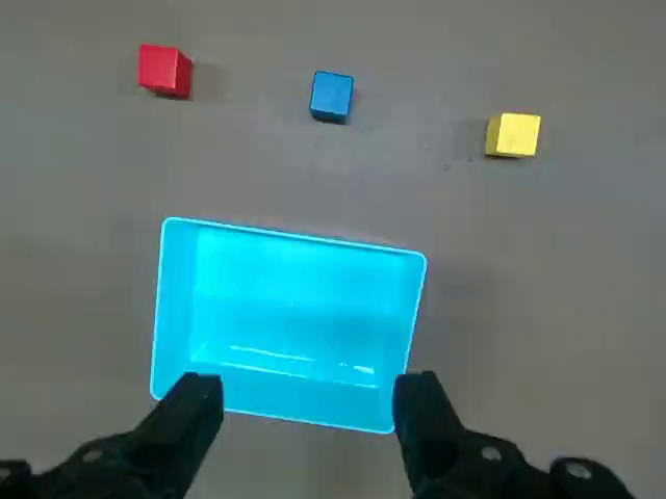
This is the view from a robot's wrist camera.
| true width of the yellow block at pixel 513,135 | 64 mm |
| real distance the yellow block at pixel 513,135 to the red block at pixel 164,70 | 445 mm |
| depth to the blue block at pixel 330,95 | 497 mm |
